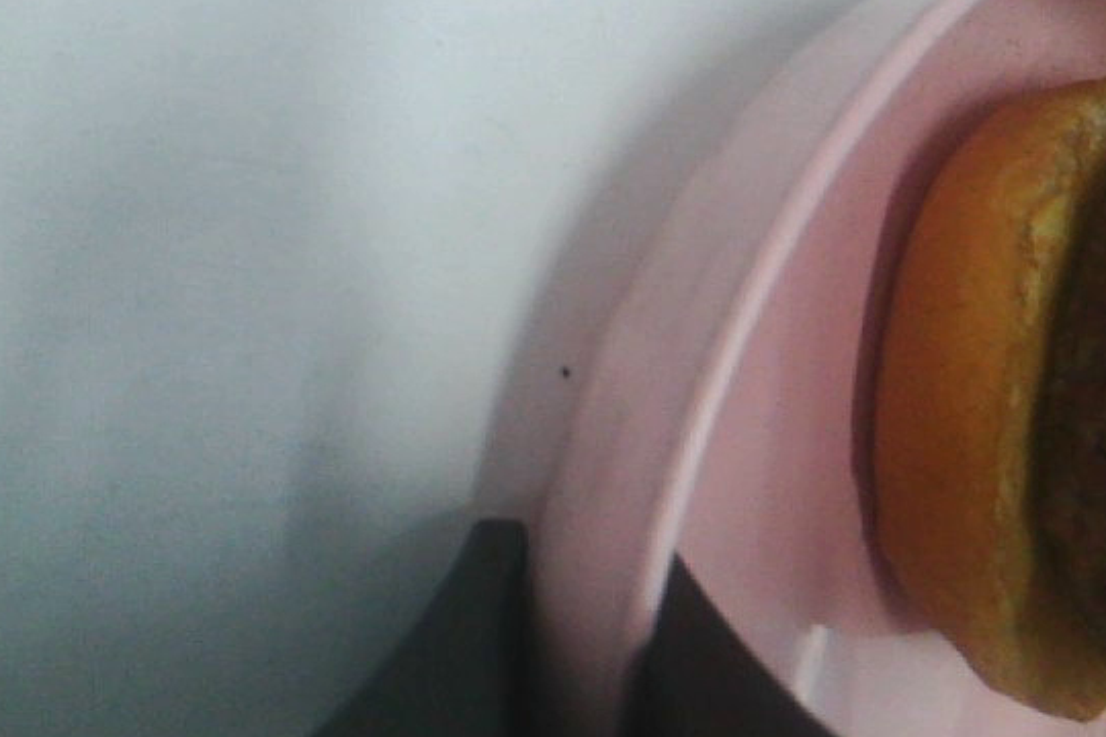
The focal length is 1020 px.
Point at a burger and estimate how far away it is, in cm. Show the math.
Position in the image: (1043, 387)
Endpoints: (1001, 691), (1083, 82)
Size in the image = sqrt((1083 - 1001)^2 + (691 - 82)^2) = 614 px
True size: about 8.2 cm
Distance = focal length * true size / size in the image = 1020 * 8.2 / 614 = 13.6 cm
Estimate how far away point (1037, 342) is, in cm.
13.2
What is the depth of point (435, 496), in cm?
11.6
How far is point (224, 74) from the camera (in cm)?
9.9
